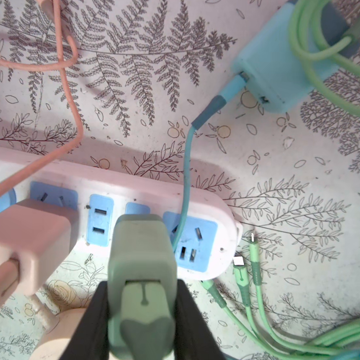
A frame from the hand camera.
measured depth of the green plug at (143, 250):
80 mm
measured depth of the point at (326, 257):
180 mm
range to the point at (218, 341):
199 mm
